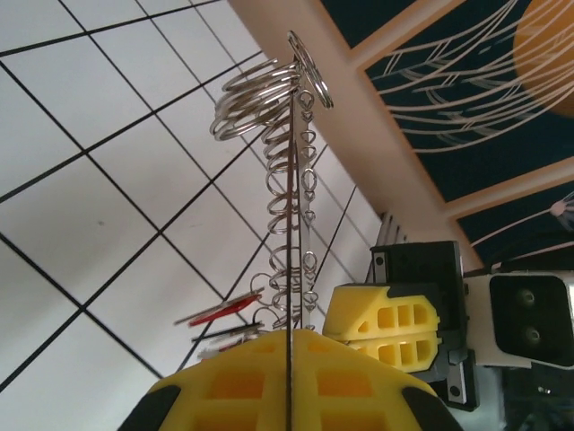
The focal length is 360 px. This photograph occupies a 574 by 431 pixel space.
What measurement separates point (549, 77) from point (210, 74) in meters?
0.51

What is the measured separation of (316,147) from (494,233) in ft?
1.34

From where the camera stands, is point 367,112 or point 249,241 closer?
point 249,241

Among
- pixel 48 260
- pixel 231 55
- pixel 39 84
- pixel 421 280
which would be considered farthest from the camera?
pixel 231 55

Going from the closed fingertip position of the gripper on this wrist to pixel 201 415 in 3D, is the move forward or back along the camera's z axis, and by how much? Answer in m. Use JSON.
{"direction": "back", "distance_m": 0.035}

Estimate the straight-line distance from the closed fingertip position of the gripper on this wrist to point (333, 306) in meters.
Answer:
0.10

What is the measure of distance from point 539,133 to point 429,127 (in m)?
0.17

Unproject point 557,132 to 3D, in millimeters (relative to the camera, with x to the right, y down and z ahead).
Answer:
(441, -138, 569)

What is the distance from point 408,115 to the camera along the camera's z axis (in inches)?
25.34

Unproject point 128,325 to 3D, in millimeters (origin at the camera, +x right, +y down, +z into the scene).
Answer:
(-134, 92, 302)

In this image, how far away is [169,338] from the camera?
1.063ft

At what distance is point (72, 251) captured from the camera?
28.9 cm

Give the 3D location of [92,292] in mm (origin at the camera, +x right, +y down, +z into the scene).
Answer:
(-159, 62, 290)

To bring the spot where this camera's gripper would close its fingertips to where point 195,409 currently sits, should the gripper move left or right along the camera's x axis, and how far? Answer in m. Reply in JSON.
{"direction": "left", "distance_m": 0.016}

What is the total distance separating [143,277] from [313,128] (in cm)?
43.9

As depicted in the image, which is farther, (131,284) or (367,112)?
(367,112)

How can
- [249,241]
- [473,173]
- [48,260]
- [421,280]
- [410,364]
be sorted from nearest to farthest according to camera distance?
[410,364] → [421,280] → [48,260] → [249,241] → [473,173]

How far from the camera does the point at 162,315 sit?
32.7 centimetres

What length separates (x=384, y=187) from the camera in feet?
2.44

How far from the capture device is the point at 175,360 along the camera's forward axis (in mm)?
321

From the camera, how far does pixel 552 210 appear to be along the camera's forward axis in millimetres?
642

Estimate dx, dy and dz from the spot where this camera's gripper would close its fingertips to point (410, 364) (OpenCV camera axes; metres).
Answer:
(0.064, 0.043, 0.091)

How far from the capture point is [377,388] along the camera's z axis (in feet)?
0.21

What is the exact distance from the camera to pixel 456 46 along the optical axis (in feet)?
1.82

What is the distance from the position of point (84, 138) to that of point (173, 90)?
0.461 feet

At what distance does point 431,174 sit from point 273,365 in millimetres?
691

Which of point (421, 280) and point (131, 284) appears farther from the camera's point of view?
point (131, 284)
